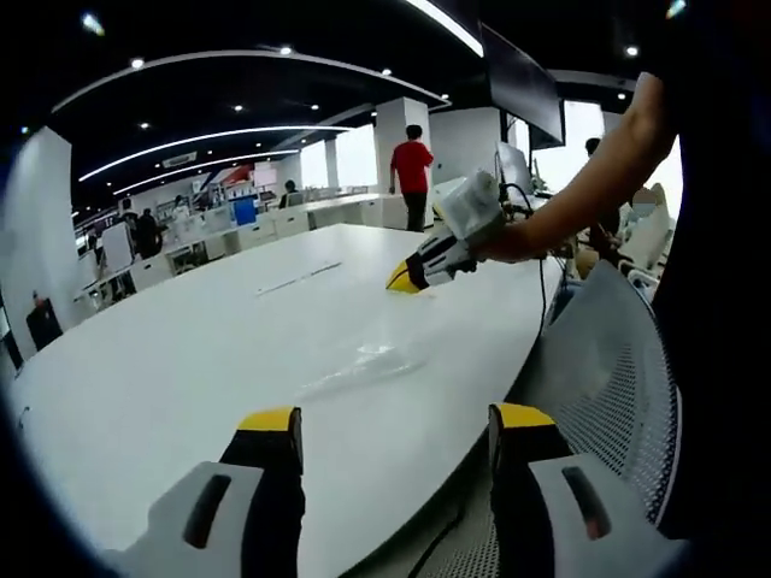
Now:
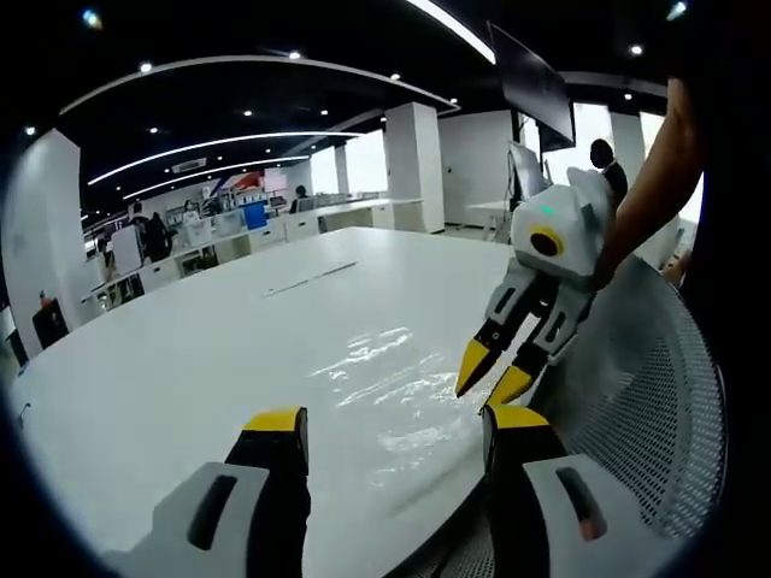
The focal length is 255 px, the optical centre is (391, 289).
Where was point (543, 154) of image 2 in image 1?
[533, 152]
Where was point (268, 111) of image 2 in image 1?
[258, 106]
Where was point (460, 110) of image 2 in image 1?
[452, 105]
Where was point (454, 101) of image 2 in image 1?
[445, 97]
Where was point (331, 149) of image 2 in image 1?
[322, 143]
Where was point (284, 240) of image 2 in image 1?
[274, 236]
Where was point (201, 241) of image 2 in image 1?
[191, 237]
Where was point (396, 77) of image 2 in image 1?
[388, 73]
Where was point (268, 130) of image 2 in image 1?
[258, 124]
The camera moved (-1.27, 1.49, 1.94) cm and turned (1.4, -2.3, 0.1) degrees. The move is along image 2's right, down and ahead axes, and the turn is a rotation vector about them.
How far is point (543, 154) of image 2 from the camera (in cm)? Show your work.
Match in image 1: (533, 152)
Lens distortion: too large to triangulate
Depth: about 148.9 cm
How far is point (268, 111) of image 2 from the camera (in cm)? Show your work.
Match in image 1: (258, 106)
Lens distortion: too large to triangulate
Depth: about 357.7 cm
